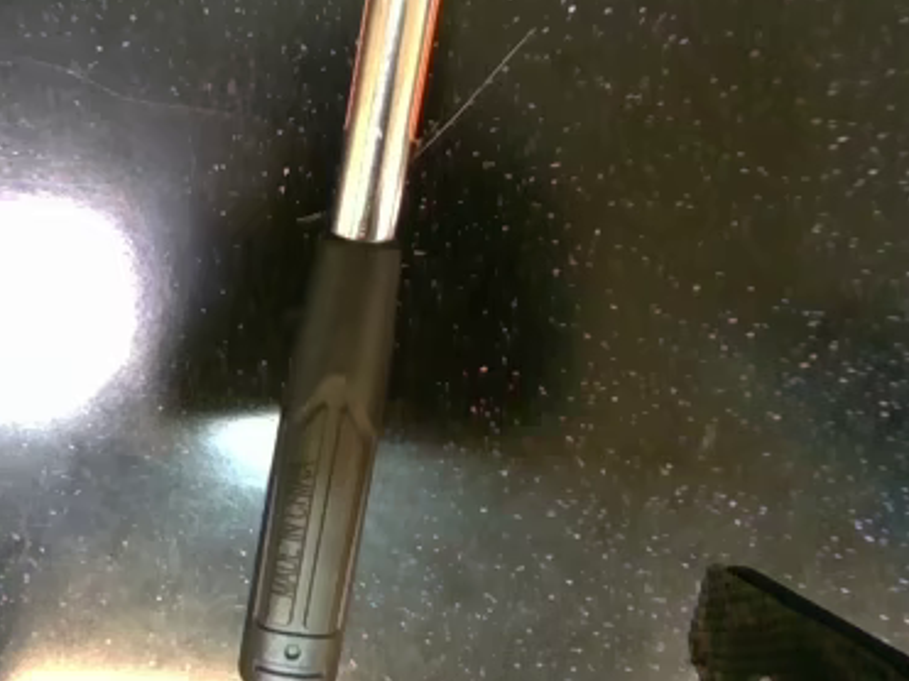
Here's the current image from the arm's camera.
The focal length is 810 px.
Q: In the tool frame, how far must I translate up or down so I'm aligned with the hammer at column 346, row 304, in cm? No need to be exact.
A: up: 2 cm
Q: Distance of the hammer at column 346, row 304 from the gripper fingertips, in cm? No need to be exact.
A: 4 cm
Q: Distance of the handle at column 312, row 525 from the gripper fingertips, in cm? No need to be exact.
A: 3 cm
